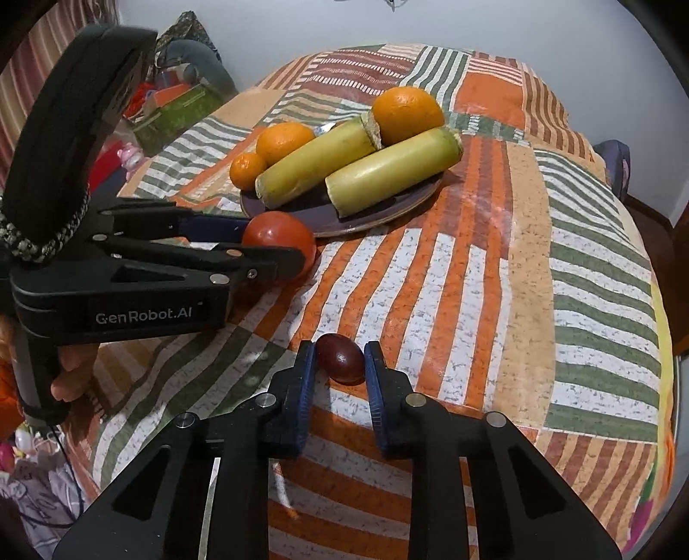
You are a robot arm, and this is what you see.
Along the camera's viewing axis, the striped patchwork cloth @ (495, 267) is 6.1 inches out.
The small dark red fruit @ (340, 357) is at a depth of 4.6 inches.
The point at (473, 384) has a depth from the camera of 4.3 inches.
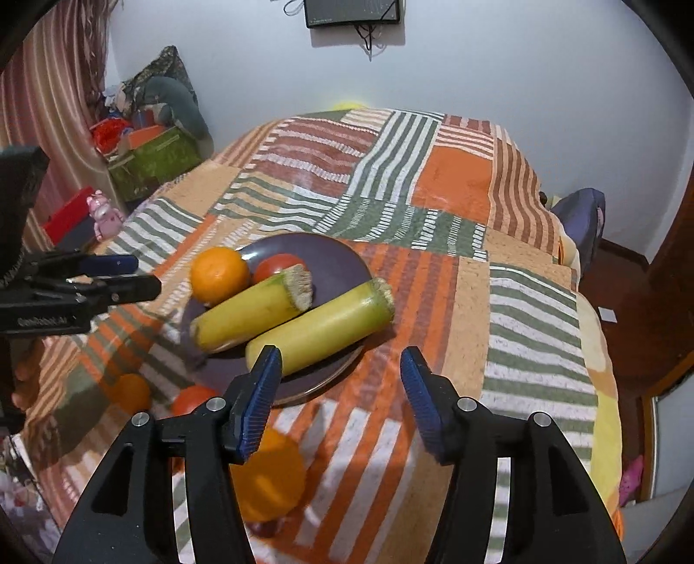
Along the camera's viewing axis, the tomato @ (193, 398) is 6.0 inches out.
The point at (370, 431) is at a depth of 6.5 inches.
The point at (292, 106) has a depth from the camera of 43.4 inches.
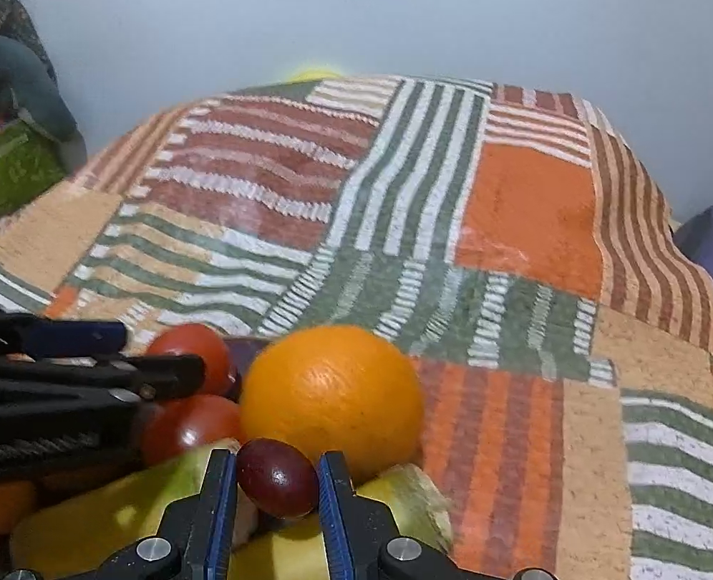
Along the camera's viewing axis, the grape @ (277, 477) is 4.3 inches out.
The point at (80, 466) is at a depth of 3.4 inches.
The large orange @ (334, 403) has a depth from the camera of 5.3 inches.
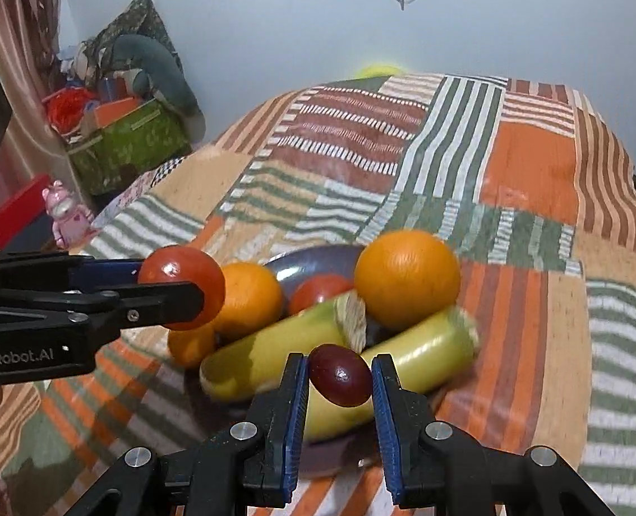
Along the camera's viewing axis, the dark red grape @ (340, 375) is 4.5 inches out.
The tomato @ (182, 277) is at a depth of 6.1 inches.
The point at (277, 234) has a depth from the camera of 14.7 inches.
